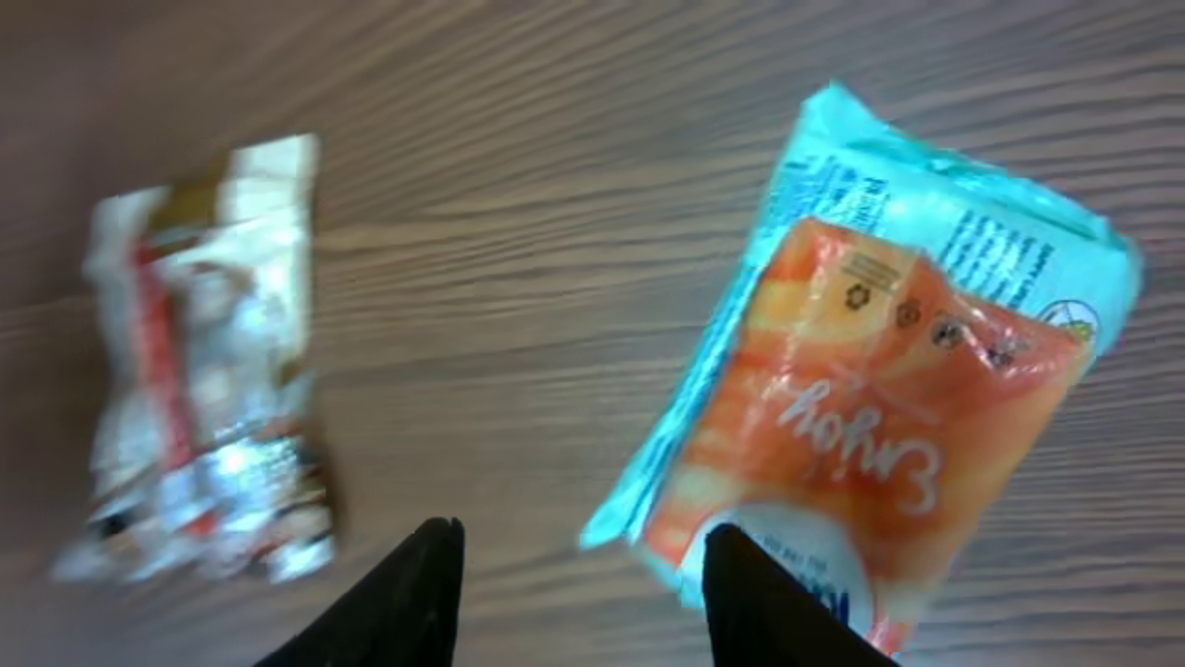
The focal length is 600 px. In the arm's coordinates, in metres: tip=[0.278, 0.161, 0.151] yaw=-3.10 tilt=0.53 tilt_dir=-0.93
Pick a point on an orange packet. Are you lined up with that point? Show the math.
Orange packet: at (895, 382)
Going straight down, the gripper lands at: (644, 490)
Gap right in the image ≈ 0.048 m
Gap up in the image ≈ 0.026 m
Image right, in the arm's axes = (cos(yaw), sin(yaw)) = (cos(-3.10), sin(-3.10)) = (-0.999, -0.042)
Image up, in the arm's axes = (-sin(yaw), cos(yaw)) = (0.042, -0.999)
Move = gap right × image right + gap up × image up = 0.048 × (-0.999, -0.042) + 0.026 × (0.042, -0.999) = (-0.047, -0.028) m
New position = tip + move = (0.278, 0.161) + (-0.047, -0.028) = (0.231, 0.133) m
Length of the move = √((-0.047)² + (-0.028)²) = 0.055 m
Lined up (within 0.02 m)? 0.055 ≥ 0.02, so no
